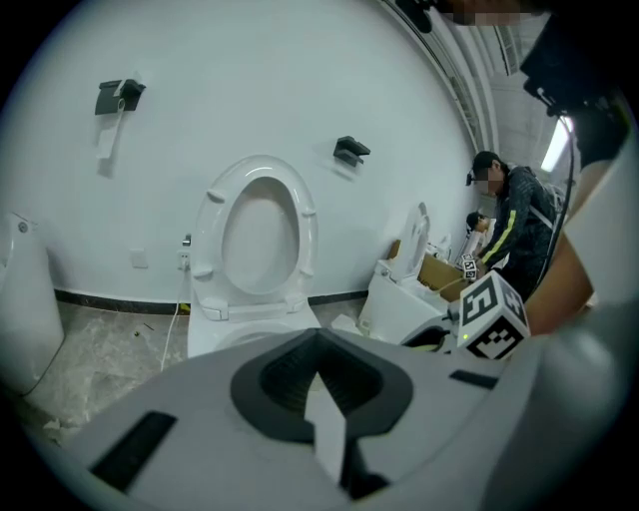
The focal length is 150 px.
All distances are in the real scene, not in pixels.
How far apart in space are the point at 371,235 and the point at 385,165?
531 millimetres

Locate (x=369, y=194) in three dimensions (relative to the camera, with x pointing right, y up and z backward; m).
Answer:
(0.352, 0.416, -0.963)

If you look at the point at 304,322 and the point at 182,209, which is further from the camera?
the point at 182,209

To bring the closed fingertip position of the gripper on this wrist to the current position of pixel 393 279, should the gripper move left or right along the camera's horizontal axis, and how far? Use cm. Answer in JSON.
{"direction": "right", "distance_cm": 47.3}

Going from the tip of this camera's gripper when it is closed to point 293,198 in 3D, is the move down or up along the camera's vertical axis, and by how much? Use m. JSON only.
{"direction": "up", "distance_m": 0.212}

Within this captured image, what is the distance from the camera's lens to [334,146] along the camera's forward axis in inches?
27.89

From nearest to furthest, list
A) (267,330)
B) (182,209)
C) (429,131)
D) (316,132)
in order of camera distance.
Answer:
(267,330) < (182,209) < (316,132) < (429,131)

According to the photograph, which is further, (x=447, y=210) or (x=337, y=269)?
(x=447, y=210)

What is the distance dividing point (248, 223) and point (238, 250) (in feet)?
0.267

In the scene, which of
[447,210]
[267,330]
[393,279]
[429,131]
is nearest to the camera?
[267,330]

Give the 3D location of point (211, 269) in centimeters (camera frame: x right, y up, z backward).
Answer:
(-26.1, -3.7, -32.2)

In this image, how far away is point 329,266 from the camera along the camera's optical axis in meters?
1.076

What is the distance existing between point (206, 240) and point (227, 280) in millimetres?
113

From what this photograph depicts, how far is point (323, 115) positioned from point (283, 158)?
322mm

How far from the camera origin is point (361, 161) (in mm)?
735

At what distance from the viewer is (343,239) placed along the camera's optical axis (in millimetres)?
1026

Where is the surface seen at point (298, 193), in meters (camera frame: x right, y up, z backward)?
(-0.058, 0.176, -0.411)

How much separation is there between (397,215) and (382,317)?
0.861m

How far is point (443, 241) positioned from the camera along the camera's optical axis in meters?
2.044

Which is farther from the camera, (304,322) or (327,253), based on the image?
(327,253)

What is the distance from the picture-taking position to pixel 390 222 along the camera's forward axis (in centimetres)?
119.8

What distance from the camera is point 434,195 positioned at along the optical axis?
4.630 feet

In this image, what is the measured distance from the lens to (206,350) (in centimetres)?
26.5

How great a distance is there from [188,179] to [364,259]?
1257mm

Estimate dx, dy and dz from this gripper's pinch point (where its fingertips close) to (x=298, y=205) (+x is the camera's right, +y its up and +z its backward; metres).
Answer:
(-0.066, 0.196, -0.306)

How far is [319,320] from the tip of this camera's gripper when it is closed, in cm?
99.0

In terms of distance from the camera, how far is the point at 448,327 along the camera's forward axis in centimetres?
16.9
